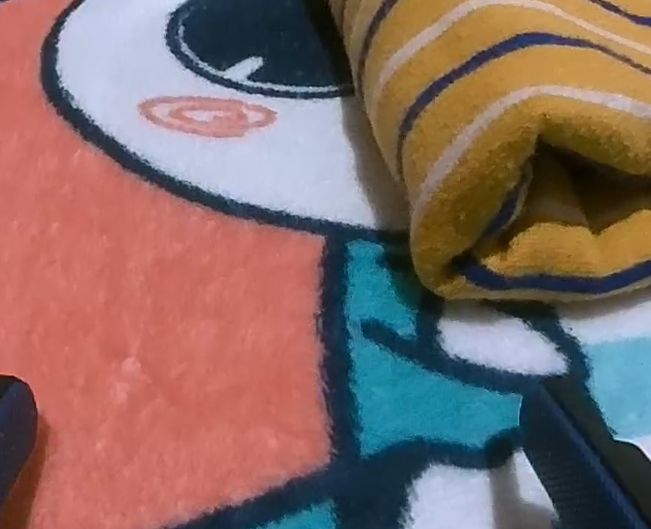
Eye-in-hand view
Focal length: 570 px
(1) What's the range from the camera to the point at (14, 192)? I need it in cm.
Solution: 16.7 cm.
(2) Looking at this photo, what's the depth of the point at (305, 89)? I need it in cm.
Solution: 21.3 cm.
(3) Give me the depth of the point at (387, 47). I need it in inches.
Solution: 6.4 in.
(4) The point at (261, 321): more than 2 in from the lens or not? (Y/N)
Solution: Y.
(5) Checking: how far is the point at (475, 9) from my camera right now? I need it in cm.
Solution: 14.5 cm.
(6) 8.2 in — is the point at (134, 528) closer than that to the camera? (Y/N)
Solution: Y.
